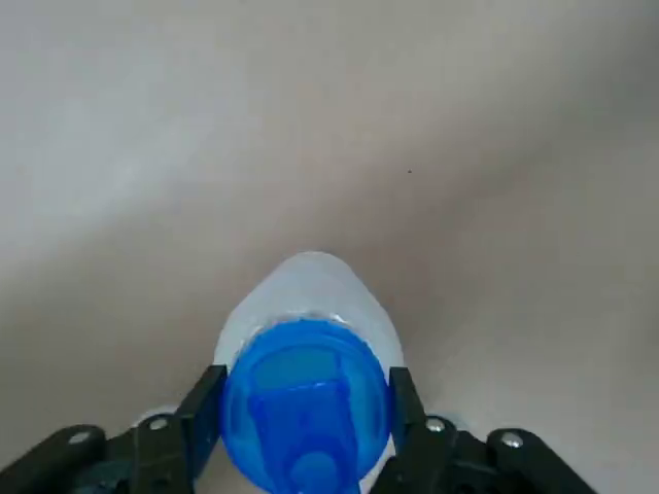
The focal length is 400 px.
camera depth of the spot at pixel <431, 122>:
39.8 centimeters
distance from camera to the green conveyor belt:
green conveyor belt not visible
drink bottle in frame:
yes
